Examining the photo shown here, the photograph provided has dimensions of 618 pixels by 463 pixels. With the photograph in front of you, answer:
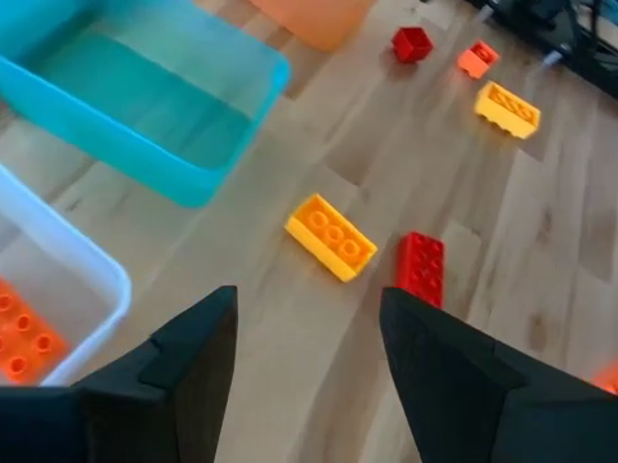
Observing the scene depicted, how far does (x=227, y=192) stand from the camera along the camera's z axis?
1.064 feet

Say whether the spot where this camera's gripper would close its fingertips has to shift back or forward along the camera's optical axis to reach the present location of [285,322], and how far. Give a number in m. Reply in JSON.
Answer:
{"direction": "forward", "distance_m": 0.186}

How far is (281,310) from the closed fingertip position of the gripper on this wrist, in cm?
19.3

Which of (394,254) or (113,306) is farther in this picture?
(394,254)

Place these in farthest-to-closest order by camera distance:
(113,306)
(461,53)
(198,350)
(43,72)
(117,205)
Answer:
(461,53), (43,72), (117,205), (113,306), (198,350)

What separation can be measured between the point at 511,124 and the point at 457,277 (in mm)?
206

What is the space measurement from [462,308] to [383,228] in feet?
0.305

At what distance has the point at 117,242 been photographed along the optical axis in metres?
0.278

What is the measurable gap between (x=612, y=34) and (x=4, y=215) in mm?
713

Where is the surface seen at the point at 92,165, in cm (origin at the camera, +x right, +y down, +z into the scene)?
(-15.9, -4.9, 29.4)

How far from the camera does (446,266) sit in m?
0.368

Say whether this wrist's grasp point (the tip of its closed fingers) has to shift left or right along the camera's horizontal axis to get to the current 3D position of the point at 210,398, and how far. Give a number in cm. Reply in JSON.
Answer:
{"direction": "left", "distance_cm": 2.0}

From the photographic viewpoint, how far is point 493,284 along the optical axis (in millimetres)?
377

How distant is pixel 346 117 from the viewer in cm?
40.3

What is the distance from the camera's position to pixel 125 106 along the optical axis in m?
0.325

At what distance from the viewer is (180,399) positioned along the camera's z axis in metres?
0.059

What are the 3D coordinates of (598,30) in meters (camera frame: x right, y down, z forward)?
(0.371, -0.260, 0.565)

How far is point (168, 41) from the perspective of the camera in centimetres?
34.0

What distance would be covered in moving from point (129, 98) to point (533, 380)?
0.347 meters

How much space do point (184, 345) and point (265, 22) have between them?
1.387 feet

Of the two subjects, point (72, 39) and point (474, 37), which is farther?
point (474, 37)

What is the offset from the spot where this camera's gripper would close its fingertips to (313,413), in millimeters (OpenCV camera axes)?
(1, 101, 166)

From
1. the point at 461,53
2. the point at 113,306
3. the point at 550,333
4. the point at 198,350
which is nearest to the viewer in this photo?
the point at 198,350

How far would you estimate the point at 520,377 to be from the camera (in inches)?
2.56

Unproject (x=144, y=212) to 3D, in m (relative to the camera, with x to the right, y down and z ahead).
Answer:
(-0.119, -0.013, 0.294)

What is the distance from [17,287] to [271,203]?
184 millimetres

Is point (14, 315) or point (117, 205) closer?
point (14, 315)
